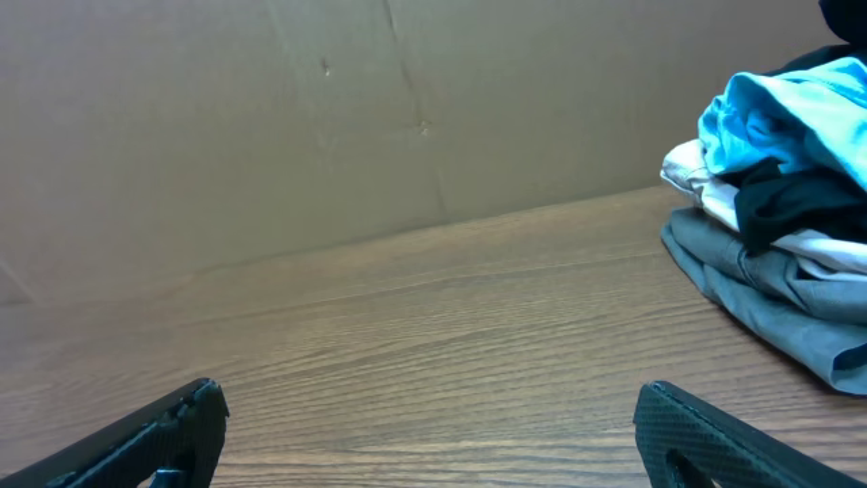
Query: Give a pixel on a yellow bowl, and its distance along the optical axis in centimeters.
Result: The camera can't see the yellow bowl from here.
